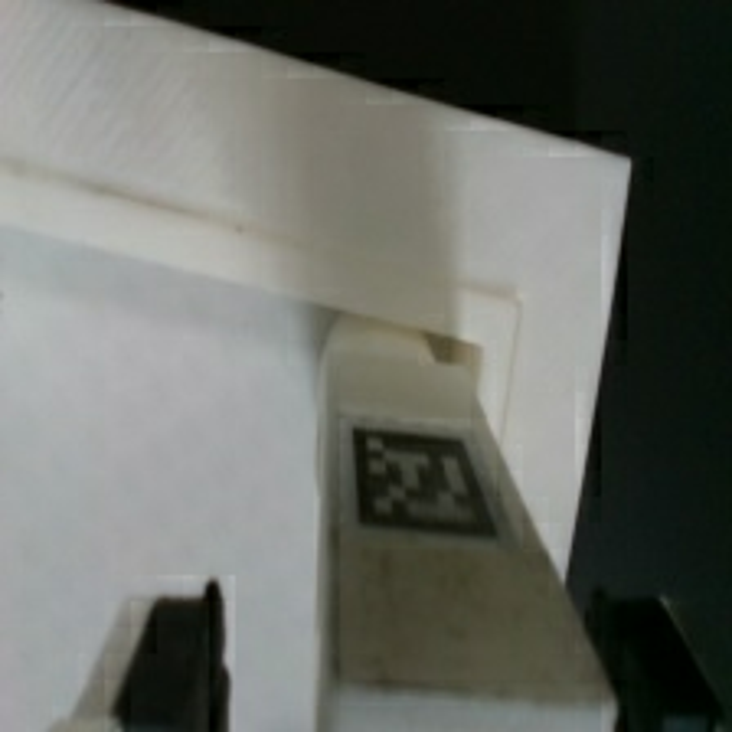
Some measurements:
From the viewpoint of this photo, point column 501, row 390 is 115 millimeters away.
The actual distance between point column 295, row 184 and the leg at column 442, row 524 is close to 53 millimeters.
Between point column 295, row 184 and the leg at column 442, row 524, the nearer to the camera turns out to be the leg at column 442, row 524.
The image puts point column 364, row 527 at a depth of 69 millimeters.
